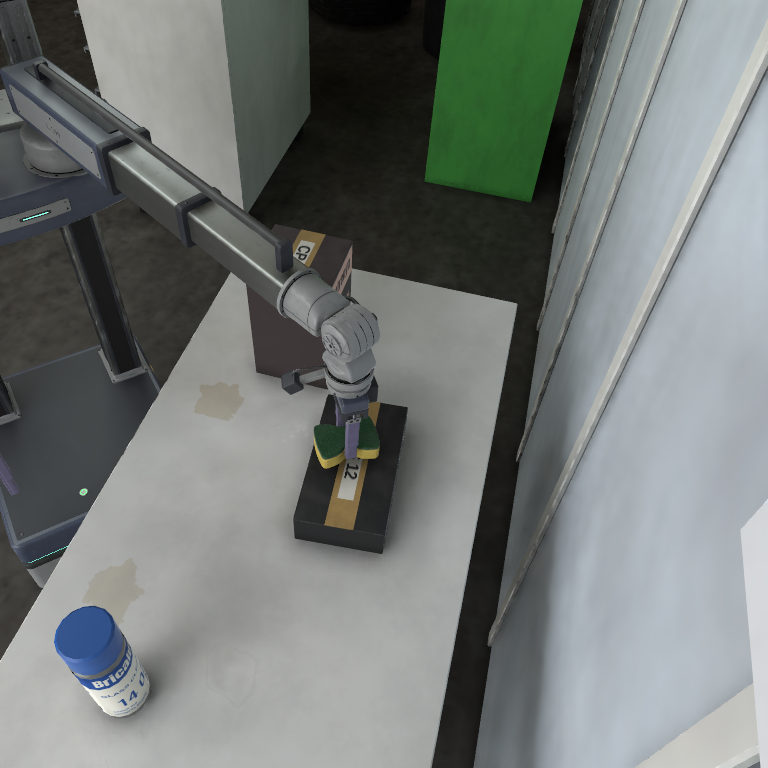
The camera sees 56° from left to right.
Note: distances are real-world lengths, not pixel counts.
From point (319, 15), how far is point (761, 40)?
3997mm

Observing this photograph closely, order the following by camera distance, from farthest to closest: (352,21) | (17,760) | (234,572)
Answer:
(352,21), (234,572), (17,760)

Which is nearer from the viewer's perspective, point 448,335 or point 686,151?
point 686,151

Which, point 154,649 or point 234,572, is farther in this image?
point 234,572

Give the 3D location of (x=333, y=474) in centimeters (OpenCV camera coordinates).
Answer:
(-8.0, 14.3, 113.4)

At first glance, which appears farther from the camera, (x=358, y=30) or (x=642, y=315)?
(x=358, y=30)

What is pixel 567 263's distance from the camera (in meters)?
2.193

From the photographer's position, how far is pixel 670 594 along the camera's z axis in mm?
637

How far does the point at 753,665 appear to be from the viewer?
0.428 meters

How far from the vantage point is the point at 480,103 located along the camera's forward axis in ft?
9.448

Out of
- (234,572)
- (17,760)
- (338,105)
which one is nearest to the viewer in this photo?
(17,760)

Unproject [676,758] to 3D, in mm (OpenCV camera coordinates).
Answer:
(209, 267, 513)

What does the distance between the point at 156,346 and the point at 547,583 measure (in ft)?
5.561

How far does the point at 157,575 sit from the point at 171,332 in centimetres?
158.7

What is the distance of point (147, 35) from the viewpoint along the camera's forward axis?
2.334 meters

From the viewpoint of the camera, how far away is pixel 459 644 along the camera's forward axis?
1881 millimetres

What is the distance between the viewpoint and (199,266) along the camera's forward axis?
2762 mm

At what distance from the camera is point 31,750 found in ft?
2.996

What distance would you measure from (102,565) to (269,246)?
1.765 feet

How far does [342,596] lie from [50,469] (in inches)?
43.96

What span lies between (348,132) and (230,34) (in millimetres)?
1175

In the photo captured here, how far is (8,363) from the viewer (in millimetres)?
2398

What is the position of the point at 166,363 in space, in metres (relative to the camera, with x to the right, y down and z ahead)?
(-0.738, -0.070, 2.439)
